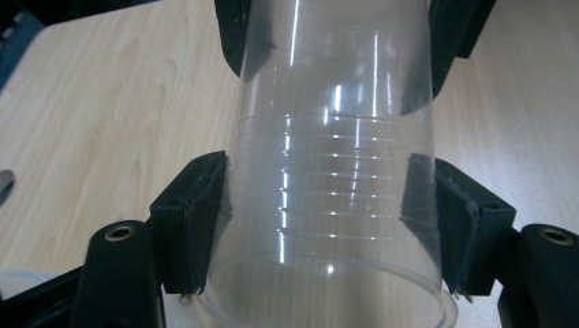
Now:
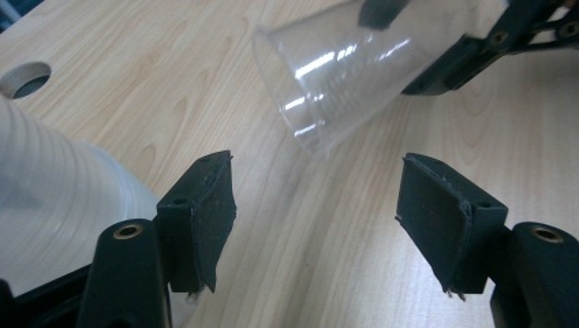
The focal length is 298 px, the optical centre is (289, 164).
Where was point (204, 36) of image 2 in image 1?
[139, 92]
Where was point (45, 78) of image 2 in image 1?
[11, 184]
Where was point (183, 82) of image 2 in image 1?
[132, 145]
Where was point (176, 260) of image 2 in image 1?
on the gripper
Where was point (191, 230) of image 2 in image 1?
on the gripper
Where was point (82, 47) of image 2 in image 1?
[36, 142]
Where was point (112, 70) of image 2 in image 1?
[67, 155]
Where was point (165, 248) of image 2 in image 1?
on the gripper
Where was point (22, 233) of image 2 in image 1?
out of view
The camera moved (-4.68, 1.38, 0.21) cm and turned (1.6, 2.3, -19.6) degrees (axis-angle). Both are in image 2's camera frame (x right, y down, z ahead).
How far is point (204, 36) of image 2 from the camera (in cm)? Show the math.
Match in image 1: (139, 92)
Lens distortion: small
Corrected for the turn = (139, 92) rotated by (-1.6, -2.3, 19.6) degrees = (157, 51)
Parallax in x = 157 - 204 = -47 px
Pixels from centre = 157 - 289 = -132 px
Depth = (focal length × move right - pixels from centre × move ahead) / parallax = (298 × (-4.68) - (-132) × 0.21) / (-47) = (-1394.64 - (-27.72)) / (-47) = -1366.92 / (-47) = 29.1 cm
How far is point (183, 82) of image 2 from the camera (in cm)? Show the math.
Match in image 1: (132, 145)
Lens distortion: small
Corrected for the turn = (132, 145) rotated by (-1.6, -2.3, 19.6) degrees = (132, 98)
Parallax in x = 132 - 183 = -51 px
Pixels from centre = 132 - 289 = -157 px
Depth = (focal length × move right - pixels from centre × move ahead) / parallax = (298 × (-4.68) - (-157) × 0.21) / (-51) = (-1394.64 - (-32.97)) / (-51) = -1361.67 / (-51) = 26.7 cm
